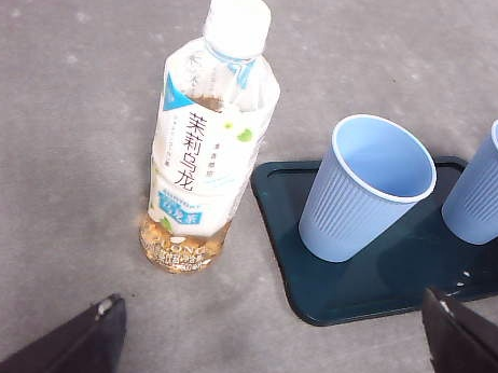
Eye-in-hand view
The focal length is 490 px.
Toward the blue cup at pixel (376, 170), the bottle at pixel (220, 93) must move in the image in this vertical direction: down.
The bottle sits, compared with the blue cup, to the left in the photo.
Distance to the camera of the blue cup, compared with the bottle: farther.
